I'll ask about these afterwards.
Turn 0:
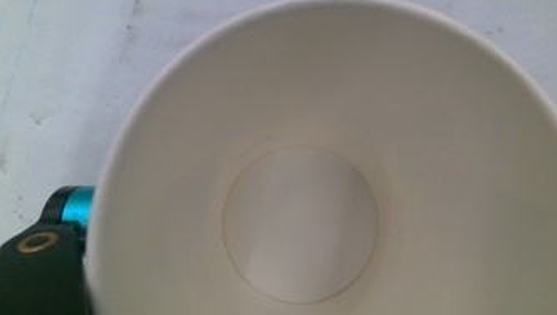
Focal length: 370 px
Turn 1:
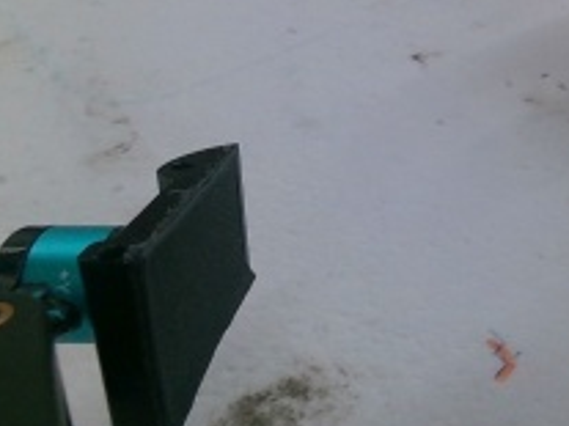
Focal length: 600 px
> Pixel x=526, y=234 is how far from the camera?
16.5 cm
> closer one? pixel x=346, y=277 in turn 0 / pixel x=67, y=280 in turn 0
pixel x=67, y=280 in turn 0
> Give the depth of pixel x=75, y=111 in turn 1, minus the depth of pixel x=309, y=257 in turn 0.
11.7 cm
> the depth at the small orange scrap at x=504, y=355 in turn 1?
14.0 cm
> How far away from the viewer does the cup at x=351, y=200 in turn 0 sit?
11.4 cm
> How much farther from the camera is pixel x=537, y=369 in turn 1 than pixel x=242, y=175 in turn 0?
2.3 cm
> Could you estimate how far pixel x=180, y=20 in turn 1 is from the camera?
27.4 cm
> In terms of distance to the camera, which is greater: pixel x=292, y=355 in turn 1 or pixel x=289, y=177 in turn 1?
pixel x=289, y=177 in turn 1
